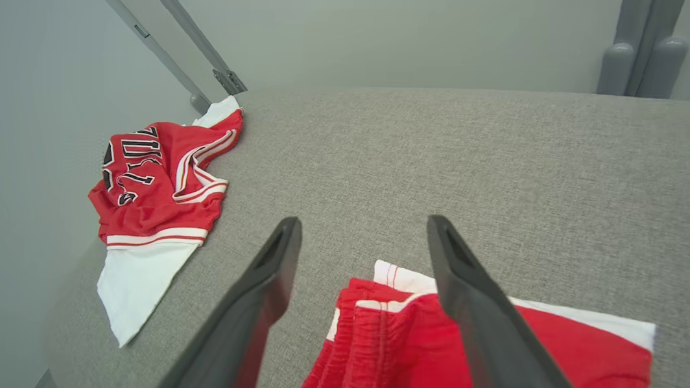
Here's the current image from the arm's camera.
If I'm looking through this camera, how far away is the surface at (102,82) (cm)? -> 65.7 cm.
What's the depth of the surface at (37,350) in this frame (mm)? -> 627 mm.
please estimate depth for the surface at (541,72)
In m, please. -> 0.495 m.
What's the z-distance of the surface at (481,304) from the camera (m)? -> 0.072 m.
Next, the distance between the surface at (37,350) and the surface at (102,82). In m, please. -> 0.567 m.
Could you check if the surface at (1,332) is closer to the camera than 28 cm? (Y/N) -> N.
